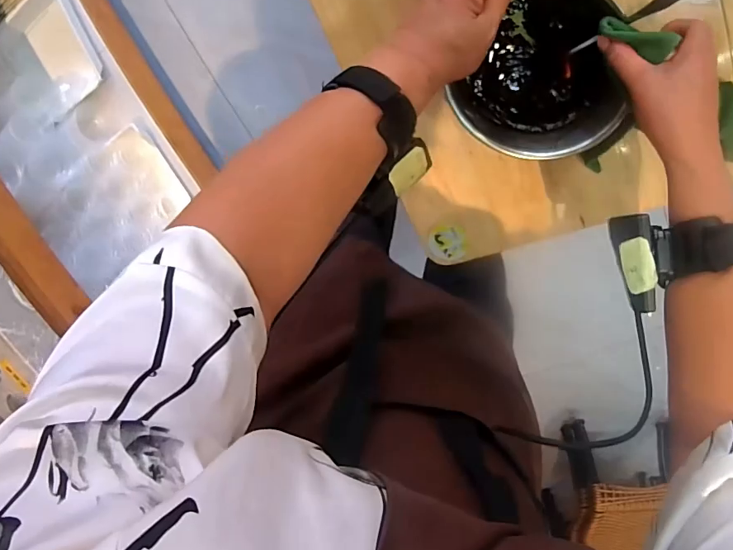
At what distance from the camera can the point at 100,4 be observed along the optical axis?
87.5cm

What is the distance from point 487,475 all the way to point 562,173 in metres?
0.32

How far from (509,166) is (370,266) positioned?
21.9cm

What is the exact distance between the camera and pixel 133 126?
895 mm

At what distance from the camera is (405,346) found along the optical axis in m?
0.51

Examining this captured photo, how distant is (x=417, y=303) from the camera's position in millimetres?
623

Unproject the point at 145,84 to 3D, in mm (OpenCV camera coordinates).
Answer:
(-474, -388, 945)

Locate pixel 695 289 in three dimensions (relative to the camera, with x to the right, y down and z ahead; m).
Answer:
(0.209, 0.012, 0.276)

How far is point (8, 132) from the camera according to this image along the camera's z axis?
829 millimetres

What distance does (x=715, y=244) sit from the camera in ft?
0.86

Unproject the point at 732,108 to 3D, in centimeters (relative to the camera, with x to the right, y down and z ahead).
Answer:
(36.1, -16.2, 38.9)

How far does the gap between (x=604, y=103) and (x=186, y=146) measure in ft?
2.78

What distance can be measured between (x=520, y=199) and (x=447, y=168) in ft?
0.28

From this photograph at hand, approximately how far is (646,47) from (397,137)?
0.20m

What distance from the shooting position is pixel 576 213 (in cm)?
52.1

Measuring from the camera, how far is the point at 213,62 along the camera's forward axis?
3.341ft

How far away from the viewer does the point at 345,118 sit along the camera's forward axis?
29.9 centimetres

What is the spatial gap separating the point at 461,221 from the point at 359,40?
0.743 ft
